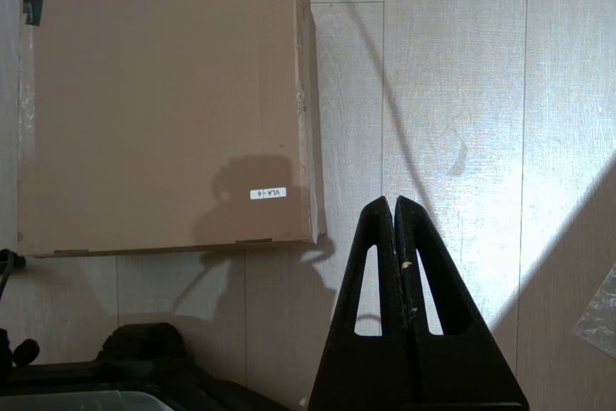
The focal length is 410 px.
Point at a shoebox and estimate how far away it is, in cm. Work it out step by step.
Location: (165, 125)
Edge pixels: (30, 126), (309, 116)
Size in the image = sqrt((309 - 30)^2 + (126 - 116)^2) = 279 px
Physical size ≈ 34.2 cm
Distance = focal length * physical size / size in the image = 410 * 34.2 / 279 = 50.3 cm
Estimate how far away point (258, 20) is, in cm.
50.6
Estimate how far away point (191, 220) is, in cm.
48.7
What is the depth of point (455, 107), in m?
0.66
